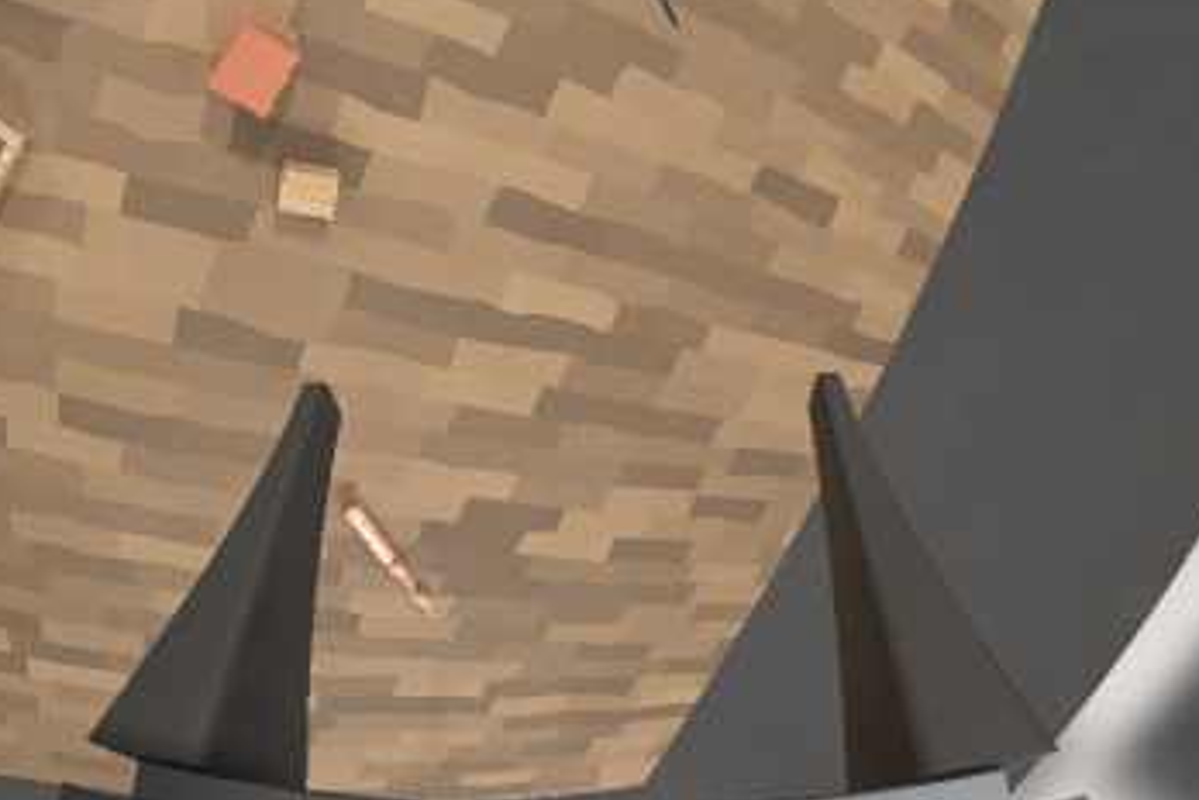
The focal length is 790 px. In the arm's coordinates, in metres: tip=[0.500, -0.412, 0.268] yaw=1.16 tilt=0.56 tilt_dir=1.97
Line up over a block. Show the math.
Block: pixel (308, 191)
Going straight down, the gripper lands at: (375, 117)
Gap right in the picture ≈ -0.035 m
Gap up in the picture ≈ -0.024 m
Picture right, in the arm's axes = (cos(yaw), sin(yaw)) = (cos(1.16), sin(1.16)) = (0.399, 0.917)
Picture up, in the arm's axes = (-sin(yaw), cos(yaw)) = (-0.917, 0.399)
Move = gap right × picture right + gap up × picture up = -0.035 × (0.399, 0.917) + (-0.024) × (-0.917, 0.399) = (0.008, -0.042) m
Goal = tip + move = (0.500, -0.412) + (0.008, -0.042) = (0.508, -0.454) m
Length of the move = √(0.008² + (-0.042)²) = 0.043 m
Lined up already (within 0.02 m)? 0.043 ≥ 0.02, so no
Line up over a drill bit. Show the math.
Drill bit: pixel (387, 553)
Going straight down, the gripper lands at: (375, 117)
Gap right in the picture ≈ -0.035 m
Gap up in the picture ≈ -0.235 m
Picture right, in the arm's axes = (cos(yaw), sin(yaw)) = (cos(1.16), sin(1.16)) = (0.399, 0.917)
Picture up, in the arm's axes = (-sin(yaw), cos(yaw)) = (-0.917, 0.399)
Move = gap right × picture right + gap up × picture up = -0.035 × (0.399, 0.917) + (-0.235) × (-0.917, 0.399) = (0.202, -0.126) m
Goal = tip + move = (0.500, -0.412) + (0.202, -0.126) = (0.702, -0.538) m
Length of the move = √(0.202² + (-0.126)²) = 0.238 m
Lined up already (within 0.02 m)? 0.238 ≥ 0.02, so no
